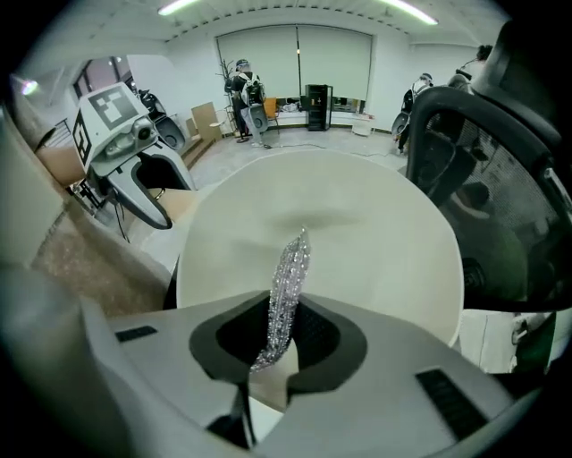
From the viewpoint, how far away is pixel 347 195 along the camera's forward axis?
20.2 centimetres

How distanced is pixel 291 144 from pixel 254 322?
2761mm

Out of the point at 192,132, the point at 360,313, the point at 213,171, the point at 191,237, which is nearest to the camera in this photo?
the point at 360,313

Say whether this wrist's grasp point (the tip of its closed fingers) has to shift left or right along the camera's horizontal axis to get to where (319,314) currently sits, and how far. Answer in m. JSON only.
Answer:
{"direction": "right", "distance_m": 0.027}

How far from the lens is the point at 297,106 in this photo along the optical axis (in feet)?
8.894

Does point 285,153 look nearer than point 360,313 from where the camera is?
No

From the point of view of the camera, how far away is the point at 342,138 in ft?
7.998

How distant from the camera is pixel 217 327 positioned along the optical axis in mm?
49

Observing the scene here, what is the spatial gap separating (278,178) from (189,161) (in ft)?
9.701

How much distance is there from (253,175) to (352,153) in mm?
2461

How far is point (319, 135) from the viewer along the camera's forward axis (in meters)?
2.578

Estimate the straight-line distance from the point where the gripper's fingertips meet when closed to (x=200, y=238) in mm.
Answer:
103

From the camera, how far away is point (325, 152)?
0.661 ft

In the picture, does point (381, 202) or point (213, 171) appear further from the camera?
point (213, 171)

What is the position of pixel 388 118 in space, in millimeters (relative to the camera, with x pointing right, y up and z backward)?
(2616, 2710, -2347)

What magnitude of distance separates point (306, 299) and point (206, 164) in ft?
9.215

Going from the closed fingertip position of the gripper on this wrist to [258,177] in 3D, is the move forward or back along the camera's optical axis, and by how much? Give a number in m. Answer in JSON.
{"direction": "forward", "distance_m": 0.092}

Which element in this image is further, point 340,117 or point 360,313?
point 340,117

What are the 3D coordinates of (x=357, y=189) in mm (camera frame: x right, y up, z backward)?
(115, 58, -195)

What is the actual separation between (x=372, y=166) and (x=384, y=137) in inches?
154.04

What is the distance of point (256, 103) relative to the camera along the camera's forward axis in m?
1.819

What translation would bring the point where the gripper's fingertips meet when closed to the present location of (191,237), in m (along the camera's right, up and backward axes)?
(-0.095, 0.040, -0.024)

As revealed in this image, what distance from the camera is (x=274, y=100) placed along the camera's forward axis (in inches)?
94.05

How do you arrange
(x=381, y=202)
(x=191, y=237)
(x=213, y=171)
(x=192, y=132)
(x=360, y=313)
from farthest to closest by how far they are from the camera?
(x=192, y=132) → (x=213, y=171) → (x=381, y=202) → (x=191, y=237) → (x=360, y=313)

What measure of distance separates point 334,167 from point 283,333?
0.739ft

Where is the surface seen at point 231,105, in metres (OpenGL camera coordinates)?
(-1.198, 2.745, -2.335)

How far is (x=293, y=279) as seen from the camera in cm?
8.6
